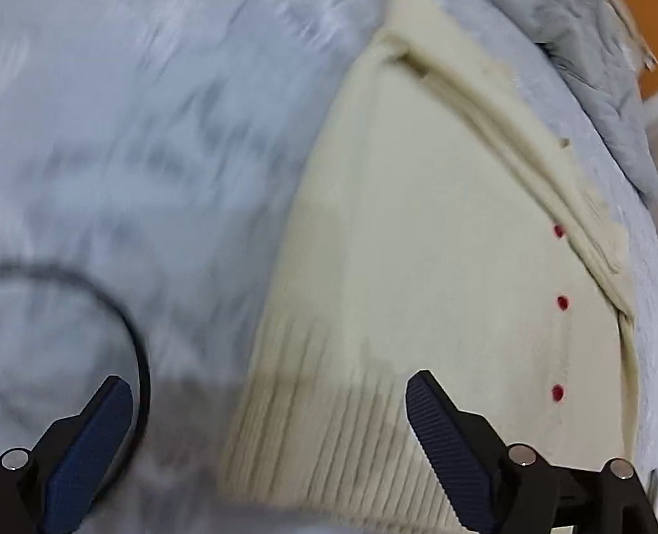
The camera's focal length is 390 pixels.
Taking depth into account, the point at <339, 510> and the point at <300, 496> are 0.9 in apart.
Of the point at <581, 81> and the point at <300, 496>, the one nearer the lens is the point at <300, 496>.
Of the point at <553, 226> and the point at <147, 386>, the camera is farther from the point at <553, 226>.
In the real scene, the point at <553, 226> and the point at <515, 11> are separated by 31.0 in, point to point.
The z-distance from the camera to the point at <339, 510> is 5.4 in.
From the lens, the point at <438, 406> is about 4.0 in away.
The estimated depth of the point at <515, 11> from the camera is 30.0 in.
The vector from the point at <438, 406> to the point at <581, 81> has a length of 44.9 in.
